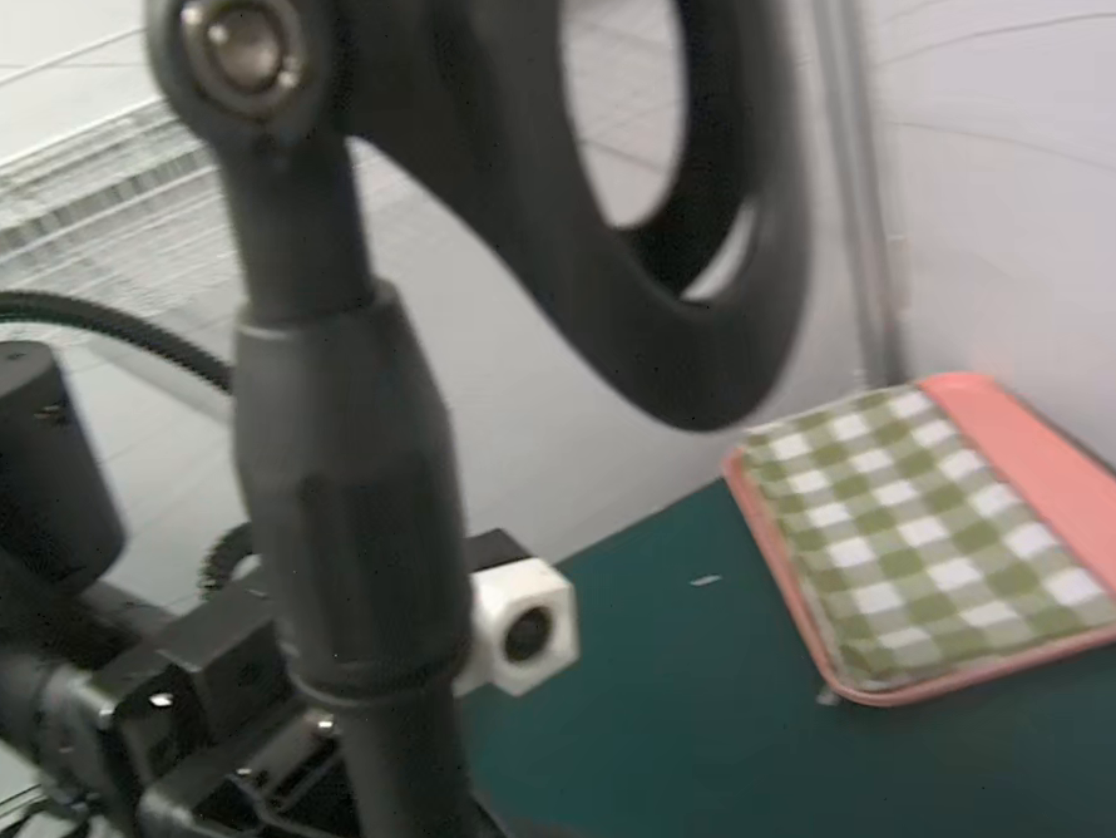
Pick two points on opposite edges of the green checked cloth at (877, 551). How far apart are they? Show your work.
Real size ≈ 15.2 cm
Endpoints: (803, 586), (1012, 489)
Size in pixels = √((1012 - 803)² + (586 - 489)²) = 230 px
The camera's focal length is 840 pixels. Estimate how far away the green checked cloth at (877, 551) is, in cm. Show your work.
Distance from the camera = focal length · real size / size in pixels = 840 · 15.2 / 230 = 55.5 cm
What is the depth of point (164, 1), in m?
0.070
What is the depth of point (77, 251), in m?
0.569
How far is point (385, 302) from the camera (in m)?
0.091
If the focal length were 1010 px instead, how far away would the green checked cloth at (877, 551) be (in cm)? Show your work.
Distance from the camera = focal length · real size / size in pixels = 1010 · 15.2 / 230 = 66.7 cm
